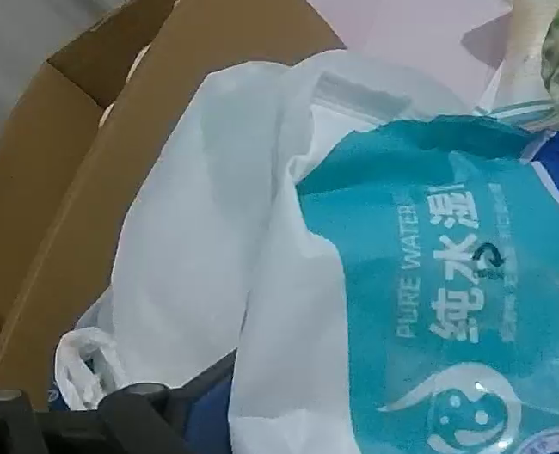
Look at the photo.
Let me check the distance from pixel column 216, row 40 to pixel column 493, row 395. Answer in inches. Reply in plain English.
Measured in 3D, the distance from pixel column 216, row 40 to pixel column 493, row 395 is 11.5 in.
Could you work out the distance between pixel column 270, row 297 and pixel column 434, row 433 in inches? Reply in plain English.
The estimated distance from pixel column 434, row 433 to pixel column 270, row 297 is 1.4 in.
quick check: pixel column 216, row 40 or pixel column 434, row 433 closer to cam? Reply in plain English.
Comparing pixel column 216, row 40 with pixel column 434, row 433, the nearer to the camera is pixel column 434, row 433.
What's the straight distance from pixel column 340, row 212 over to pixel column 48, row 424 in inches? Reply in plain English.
The estimated distance from pixel column 48, row 424 to pixel column 340, row 212 is 2.4 in.
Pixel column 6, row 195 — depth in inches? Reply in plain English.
From the lens, pixel column 6, row 195 is about 21.7 in away.
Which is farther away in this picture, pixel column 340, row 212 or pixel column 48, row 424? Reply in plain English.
Between pixel column 340, row 212 and pixel column 48, row 424, the more distant from the lens is pixel column 340, row 212.
